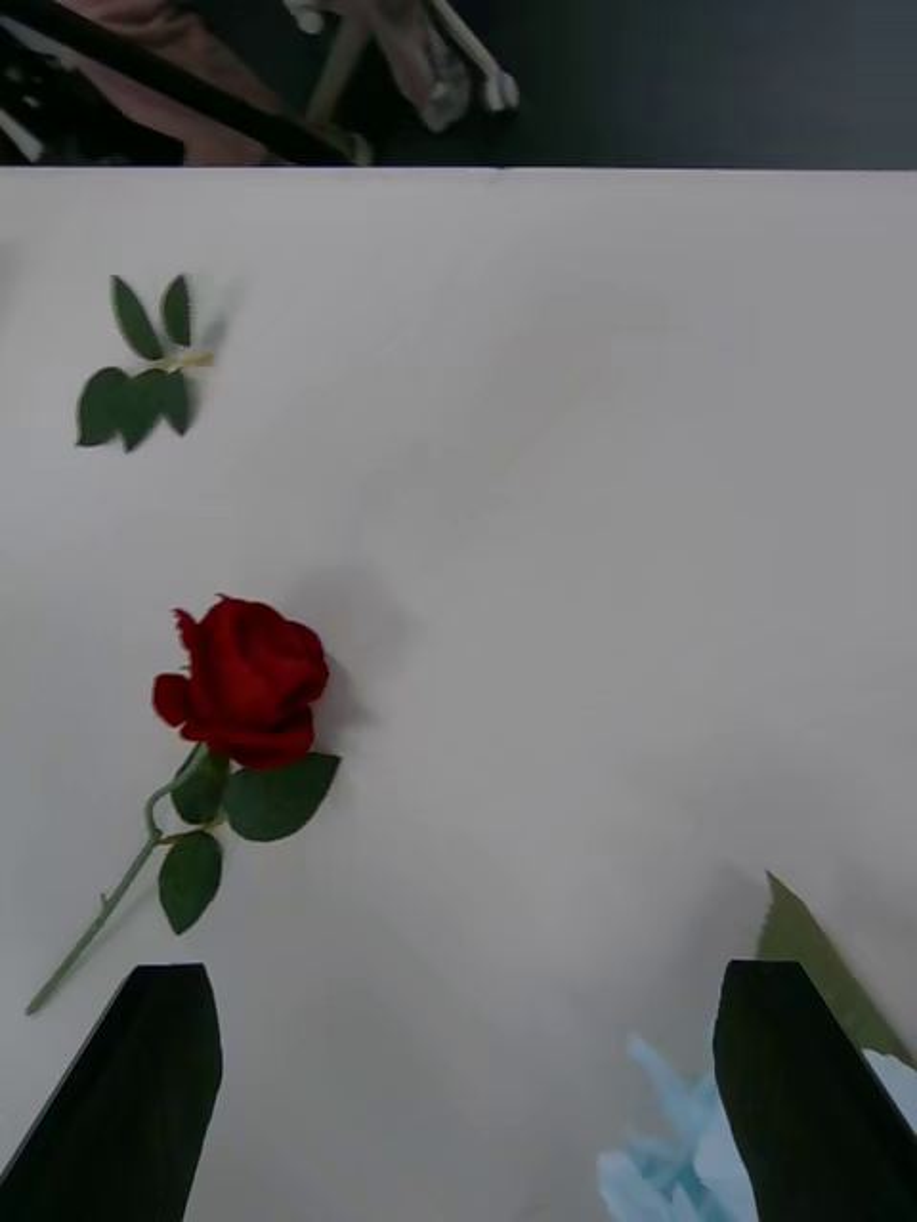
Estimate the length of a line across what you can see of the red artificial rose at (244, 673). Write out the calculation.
True size ≈ 7.2 cm
Opposite edges: (221, 753), (265, 606)
Size in pixels = sqrt((265 - 221)^2 + (753 - 606)^2) = 153 px
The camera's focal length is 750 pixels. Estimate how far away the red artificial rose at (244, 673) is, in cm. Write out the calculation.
Depth = focal length * true size / size in pixels = 750 * 7.2 / 153 = 35.3 cm
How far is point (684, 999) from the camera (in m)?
0.280
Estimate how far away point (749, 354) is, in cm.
31.2
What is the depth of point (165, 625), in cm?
46.2
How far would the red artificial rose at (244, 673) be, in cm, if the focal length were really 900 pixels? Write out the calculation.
Depth = focal length * true size / size in pixels = 900 * 7.2 / 153 = 42.4 cm
